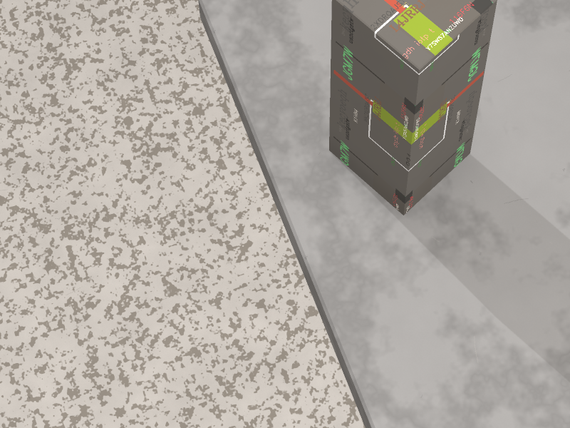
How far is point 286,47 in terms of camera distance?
1.267m

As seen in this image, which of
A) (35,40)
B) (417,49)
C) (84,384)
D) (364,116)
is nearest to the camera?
(417,49)

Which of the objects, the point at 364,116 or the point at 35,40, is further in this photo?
the point at 35,40

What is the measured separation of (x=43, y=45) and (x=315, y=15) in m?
0.938

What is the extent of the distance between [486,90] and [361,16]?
231mm

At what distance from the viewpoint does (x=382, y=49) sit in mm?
1046

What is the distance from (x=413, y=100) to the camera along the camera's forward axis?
1063mm

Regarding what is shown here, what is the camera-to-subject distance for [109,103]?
2121 millimetres

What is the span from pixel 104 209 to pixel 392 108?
3.305 feet

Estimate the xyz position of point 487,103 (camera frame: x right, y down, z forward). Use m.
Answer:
(0.144, -0.079, 1.245)

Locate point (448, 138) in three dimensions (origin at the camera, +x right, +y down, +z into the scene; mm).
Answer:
(109, -50, 1163)

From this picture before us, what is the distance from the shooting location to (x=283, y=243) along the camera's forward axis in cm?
203.8

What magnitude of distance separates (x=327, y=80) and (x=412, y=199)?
0.118 metres

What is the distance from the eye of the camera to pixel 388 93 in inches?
42.65

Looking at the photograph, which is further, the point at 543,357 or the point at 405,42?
the point at 543,357

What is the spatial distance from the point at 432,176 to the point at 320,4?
171mm

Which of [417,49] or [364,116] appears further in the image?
[364,116]

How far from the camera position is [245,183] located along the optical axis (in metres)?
2.072

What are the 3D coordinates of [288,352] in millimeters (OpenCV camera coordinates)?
(4, 157, 1980)

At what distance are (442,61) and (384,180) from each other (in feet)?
0.522

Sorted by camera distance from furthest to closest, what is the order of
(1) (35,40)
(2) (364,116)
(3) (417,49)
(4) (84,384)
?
(1) (35,40) > (4) (84,384) > (2) (364,116) > (3) (417,49)

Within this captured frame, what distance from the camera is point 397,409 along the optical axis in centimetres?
114.8

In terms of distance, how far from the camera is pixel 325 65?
4.132 feet
